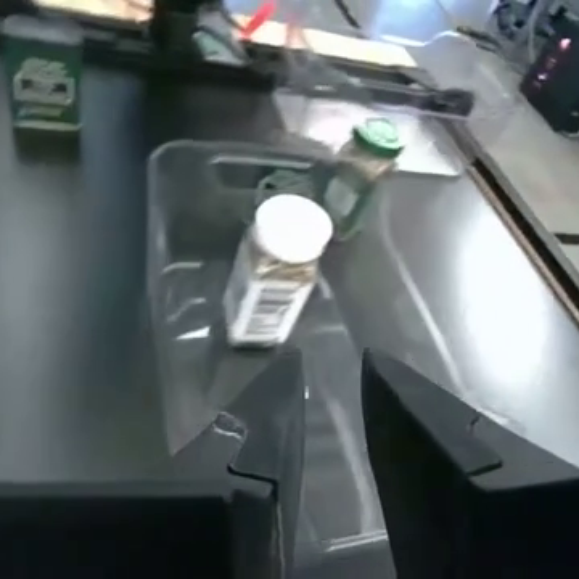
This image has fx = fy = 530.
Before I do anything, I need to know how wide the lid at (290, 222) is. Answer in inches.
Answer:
About 1.8 in across.
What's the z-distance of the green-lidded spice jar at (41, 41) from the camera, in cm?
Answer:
Depth: 41.0 cm.
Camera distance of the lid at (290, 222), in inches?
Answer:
Its depth is about 12.3 in.
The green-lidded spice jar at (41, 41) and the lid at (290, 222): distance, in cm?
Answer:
Just about 27.0 cm.
